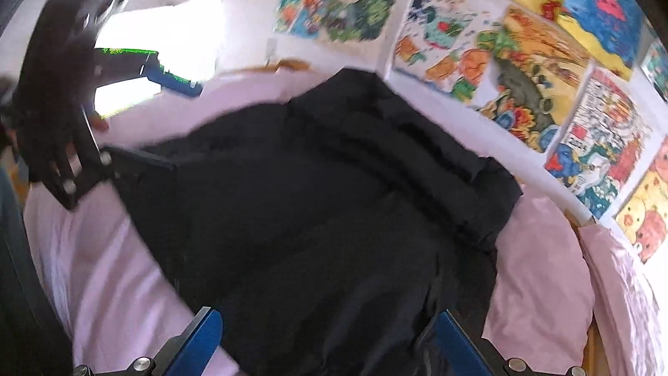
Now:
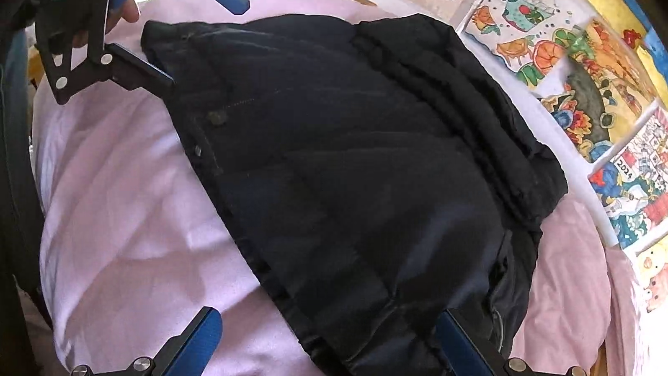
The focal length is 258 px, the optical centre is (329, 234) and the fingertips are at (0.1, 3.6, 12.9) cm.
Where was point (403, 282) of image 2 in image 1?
[331, 350]
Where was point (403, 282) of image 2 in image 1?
[331, 350]
